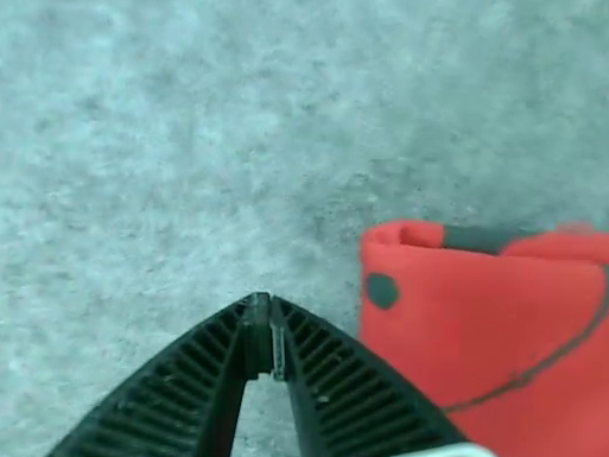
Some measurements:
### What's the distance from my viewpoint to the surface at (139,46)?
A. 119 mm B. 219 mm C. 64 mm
A

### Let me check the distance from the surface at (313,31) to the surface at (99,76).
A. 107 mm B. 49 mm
B

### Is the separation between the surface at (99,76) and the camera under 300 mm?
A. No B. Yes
B

